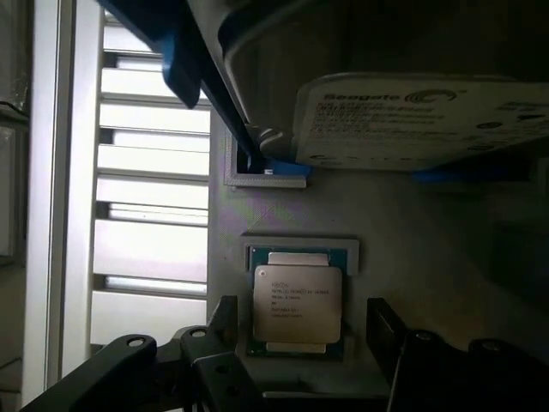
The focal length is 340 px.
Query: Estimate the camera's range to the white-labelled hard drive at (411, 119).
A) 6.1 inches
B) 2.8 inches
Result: B
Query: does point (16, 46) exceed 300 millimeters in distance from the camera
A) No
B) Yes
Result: A
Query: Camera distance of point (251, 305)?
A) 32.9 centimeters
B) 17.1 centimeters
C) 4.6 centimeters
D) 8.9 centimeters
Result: B
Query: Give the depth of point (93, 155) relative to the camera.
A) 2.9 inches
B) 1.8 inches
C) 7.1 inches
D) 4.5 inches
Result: C
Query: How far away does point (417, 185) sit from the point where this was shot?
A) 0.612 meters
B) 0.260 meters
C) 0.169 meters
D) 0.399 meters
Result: C
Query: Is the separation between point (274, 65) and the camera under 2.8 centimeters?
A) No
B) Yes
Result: A
